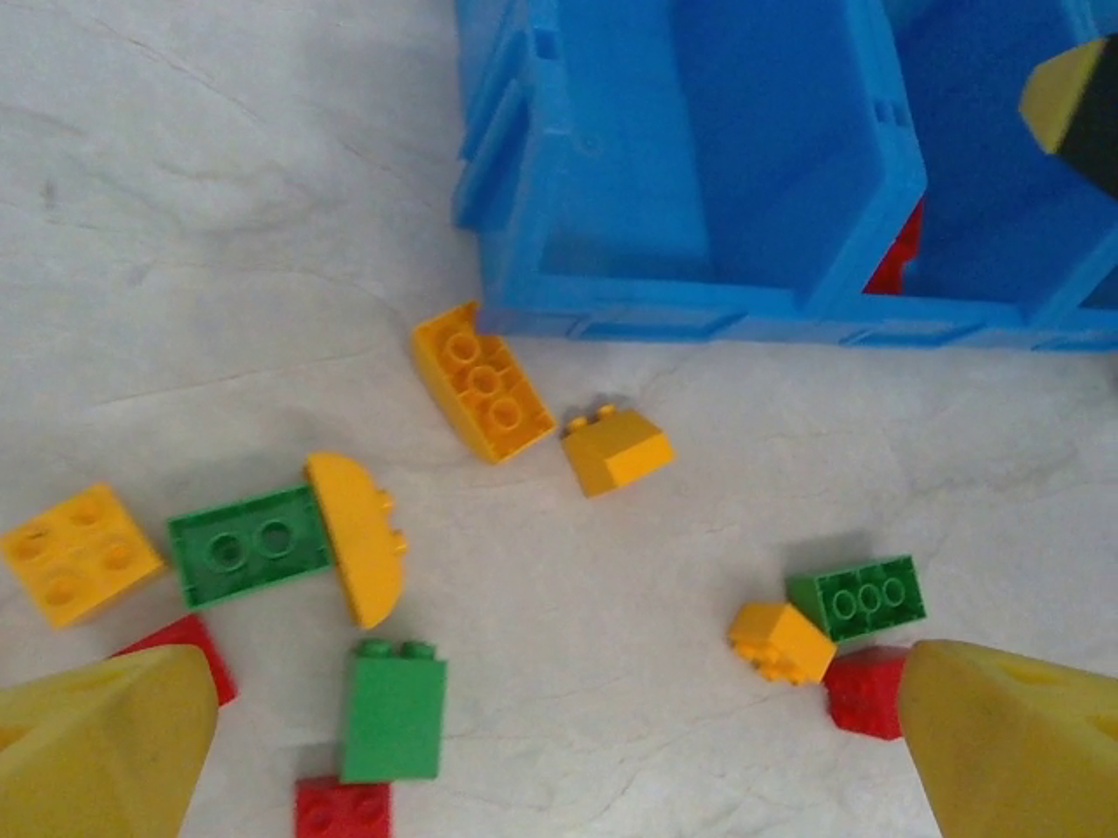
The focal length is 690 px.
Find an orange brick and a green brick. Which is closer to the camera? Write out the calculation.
Orange brick: at (483, 379), depth ≈ 28.3 cm
Green brick: at (393, 711), depth ≈ 22.8 cm
Comparison: 22.8 < 28.3
Closer to the camera: green brick
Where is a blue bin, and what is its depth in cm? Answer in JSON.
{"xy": [699, 315], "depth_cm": 29.3}
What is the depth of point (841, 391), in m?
0.376
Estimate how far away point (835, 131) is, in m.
0.281
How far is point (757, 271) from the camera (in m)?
0.328
